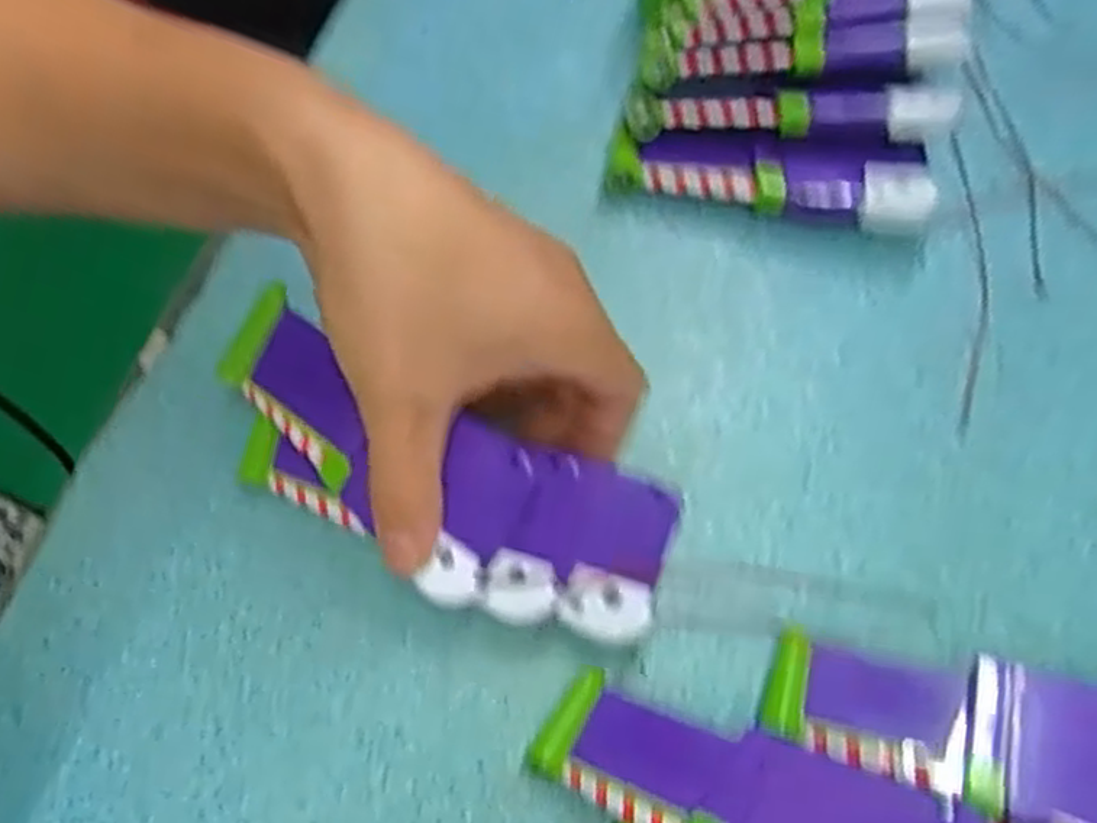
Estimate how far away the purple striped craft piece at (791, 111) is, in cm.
37.2
